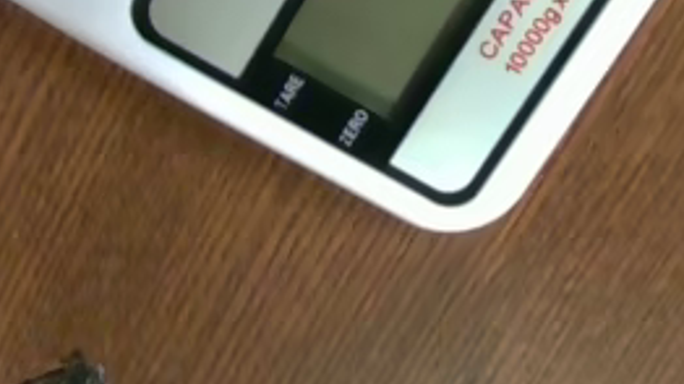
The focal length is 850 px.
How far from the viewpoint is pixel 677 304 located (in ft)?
0.477

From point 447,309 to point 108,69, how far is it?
0.070 metres

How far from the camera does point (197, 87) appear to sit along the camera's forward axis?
0.413 ft

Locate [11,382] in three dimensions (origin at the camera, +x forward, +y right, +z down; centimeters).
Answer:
(17.1, -5.7, 3.4)

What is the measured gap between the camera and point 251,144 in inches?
5.90

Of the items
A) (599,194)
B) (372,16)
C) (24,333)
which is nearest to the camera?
(372,16)

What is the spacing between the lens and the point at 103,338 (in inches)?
6.50

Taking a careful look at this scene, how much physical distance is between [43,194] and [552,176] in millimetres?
87

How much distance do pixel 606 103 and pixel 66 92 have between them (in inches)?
3.55

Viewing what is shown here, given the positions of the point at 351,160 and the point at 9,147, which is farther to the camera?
the point at 9,147

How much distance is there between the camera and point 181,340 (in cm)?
16.3

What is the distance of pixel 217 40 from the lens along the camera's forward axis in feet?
0.405

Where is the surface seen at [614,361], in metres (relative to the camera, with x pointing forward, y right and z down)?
(0.151, 0.050, 0.031)

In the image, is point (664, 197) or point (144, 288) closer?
point (664, 197)

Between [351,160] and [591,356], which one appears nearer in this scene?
[351,160]

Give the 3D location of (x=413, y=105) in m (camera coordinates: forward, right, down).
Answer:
(0.125, 0.011, -0.013)

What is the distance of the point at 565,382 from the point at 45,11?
104mm

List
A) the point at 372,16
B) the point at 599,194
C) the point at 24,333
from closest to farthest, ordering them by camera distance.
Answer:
the point at 372,16 < the point at 599,194 < the point at 24,333

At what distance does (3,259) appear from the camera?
164 mm

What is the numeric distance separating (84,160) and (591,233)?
8.7 centimetres

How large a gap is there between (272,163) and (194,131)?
1.4 centimetres

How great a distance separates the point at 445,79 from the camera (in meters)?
0.123

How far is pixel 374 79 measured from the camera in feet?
0.407
